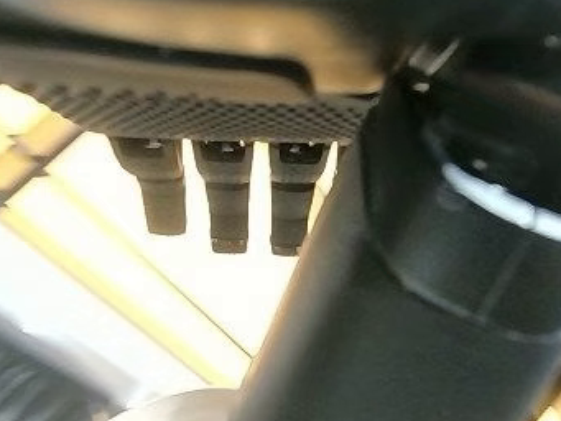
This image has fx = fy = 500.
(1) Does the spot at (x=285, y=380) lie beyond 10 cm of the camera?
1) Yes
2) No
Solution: 2
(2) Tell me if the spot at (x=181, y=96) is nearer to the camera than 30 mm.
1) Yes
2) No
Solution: 2
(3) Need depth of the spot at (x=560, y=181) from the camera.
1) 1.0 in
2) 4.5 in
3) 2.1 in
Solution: 3
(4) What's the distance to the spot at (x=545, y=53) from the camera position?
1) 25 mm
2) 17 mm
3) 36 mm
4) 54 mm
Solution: 4
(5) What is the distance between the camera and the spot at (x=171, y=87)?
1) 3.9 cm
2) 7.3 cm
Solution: 2
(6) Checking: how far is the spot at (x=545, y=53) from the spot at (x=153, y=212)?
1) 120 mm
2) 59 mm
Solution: 1
